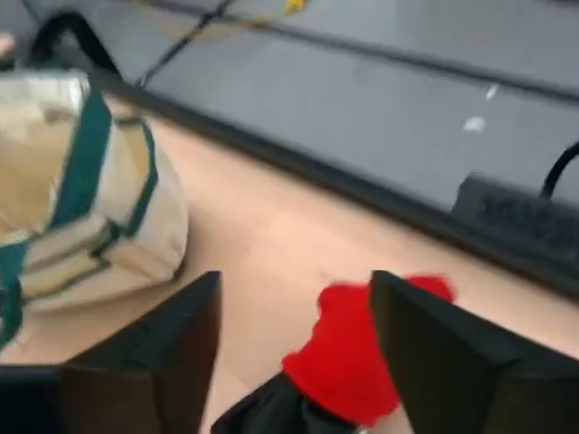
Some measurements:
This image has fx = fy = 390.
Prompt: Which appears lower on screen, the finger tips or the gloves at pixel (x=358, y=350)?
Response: the gloves at pixel (x=358, y=350)

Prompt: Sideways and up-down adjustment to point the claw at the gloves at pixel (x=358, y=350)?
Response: 4.3 cm to the right, then 8.0 cm down

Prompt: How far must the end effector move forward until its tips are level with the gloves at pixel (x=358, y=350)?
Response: roughly 7.2 cm

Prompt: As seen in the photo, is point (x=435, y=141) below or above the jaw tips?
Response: above

